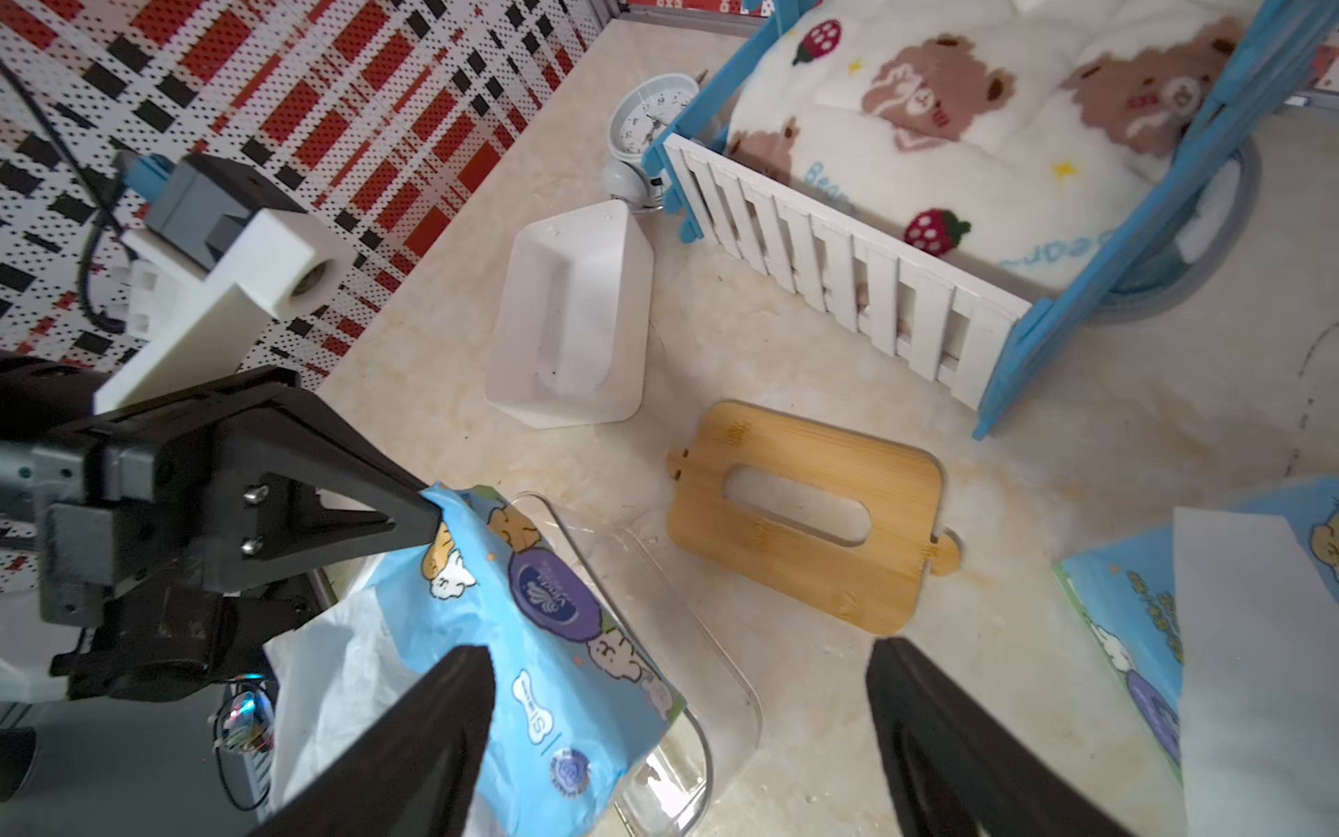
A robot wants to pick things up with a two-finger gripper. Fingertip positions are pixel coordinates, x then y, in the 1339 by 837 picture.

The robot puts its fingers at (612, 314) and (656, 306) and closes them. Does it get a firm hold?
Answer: Yes

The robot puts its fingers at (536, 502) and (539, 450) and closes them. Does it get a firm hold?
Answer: No

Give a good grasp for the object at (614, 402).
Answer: [[610, 301], [663, 269]]

